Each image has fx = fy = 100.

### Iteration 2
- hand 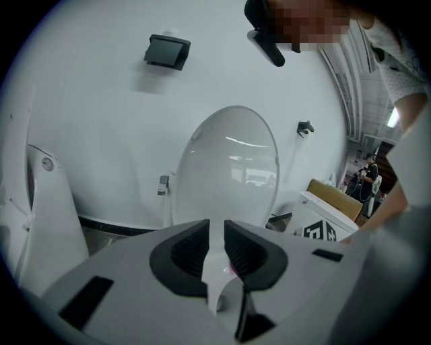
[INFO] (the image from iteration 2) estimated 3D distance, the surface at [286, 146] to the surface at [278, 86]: 468 mm.
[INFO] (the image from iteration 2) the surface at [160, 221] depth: 562 mm.

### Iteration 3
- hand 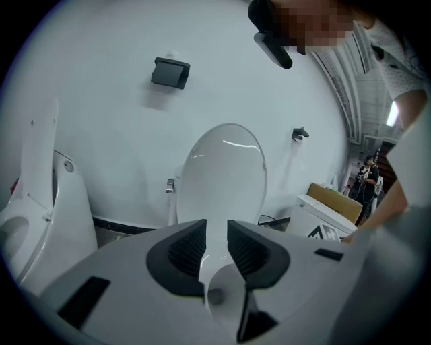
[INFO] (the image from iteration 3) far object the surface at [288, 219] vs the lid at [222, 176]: The surface at [288, 219].
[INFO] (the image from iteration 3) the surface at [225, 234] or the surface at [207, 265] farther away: The surface at [225, 234].
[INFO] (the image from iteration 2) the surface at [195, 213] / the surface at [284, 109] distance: 877 mm.
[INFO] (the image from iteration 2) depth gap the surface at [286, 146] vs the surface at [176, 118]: 323 mm.
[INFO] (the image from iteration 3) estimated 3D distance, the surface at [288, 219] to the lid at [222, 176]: 1512 mm.
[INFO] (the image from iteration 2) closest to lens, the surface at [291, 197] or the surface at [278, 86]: The surface at [278, 86].
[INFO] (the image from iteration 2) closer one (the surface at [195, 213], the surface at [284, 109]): The surface at [195, 213].
